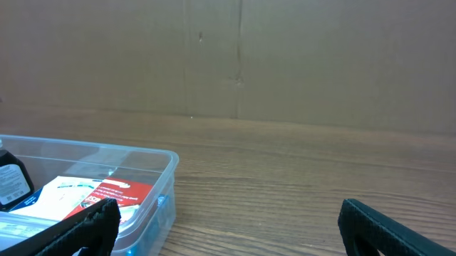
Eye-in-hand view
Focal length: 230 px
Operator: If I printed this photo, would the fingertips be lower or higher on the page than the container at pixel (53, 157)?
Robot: lower
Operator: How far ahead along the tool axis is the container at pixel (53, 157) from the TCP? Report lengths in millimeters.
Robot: 224 millimeters
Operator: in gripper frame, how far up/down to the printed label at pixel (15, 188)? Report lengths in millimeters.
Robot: down by 151 millimeters
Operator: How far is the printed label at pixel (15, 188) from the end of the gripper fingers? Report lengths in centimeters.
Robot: 39.7 centimeters
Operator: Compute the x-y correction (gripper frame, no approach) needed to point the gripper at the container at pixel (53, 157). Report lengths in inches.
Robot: left by 10.4 inches and down by 4.6 inches
